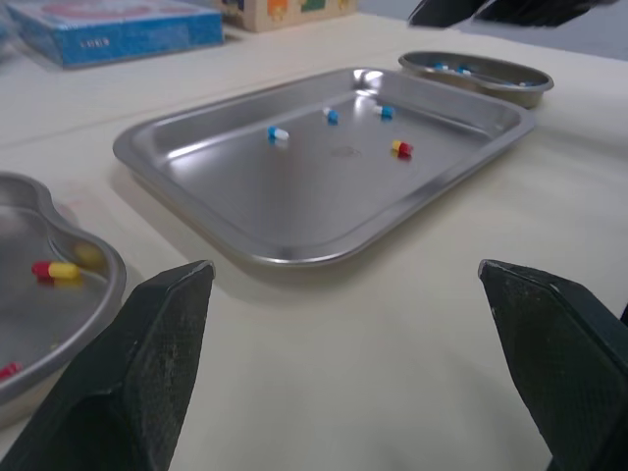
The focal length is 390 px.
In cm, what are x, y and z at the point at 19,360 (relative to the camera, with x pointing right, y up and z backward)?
(-10.9, -4.5, -14.0)

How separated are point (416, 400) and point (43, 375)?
0.131 meters

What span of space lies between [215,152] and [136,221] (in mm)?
95

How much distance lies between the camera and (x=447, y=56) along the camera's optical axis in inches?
19.73

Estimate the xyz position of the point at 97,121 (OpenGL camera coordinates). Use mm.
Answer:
(-192, 101, -338)

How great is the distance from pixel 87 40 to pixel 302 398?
51.1 cm

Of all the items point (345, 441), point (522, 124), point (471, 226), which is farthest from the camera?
point (522, 124)

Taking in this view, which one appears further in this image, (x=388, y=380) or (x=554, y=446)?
(x=388, y=380)

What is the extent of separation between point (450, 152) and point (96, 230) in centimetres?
25.5

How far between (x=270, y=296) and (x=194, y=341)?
0.306 ft

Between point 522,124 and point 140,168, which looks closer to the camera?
point 140,168

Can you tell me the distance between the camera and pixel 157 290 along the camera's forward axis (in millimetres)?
74

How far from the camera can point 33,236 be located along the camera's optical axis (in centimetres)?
19.8

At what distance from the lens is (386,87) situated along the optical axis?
409 millimetres

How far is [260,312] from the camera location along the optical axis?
0.171 meters

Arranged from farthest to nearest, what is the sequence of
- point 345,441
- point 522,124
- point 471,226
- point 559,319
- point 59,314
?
point 522,124
point 471,226
point 59,314
point 345,441
point 559,319

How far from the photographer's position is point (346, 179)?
0.271 meters

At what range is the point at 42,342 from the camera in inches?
5.83

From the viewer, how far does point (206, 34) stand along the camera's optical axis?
0.560 meters

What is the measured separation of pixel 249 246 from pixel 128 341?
119 millimetres

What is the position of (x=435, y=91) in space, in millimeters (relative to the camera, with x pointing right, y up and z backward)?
(116, 142, -380)

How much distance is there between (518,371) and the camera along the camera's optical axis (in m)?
0.085

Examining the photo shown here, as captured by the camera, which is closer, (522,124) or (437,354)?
(437,354)
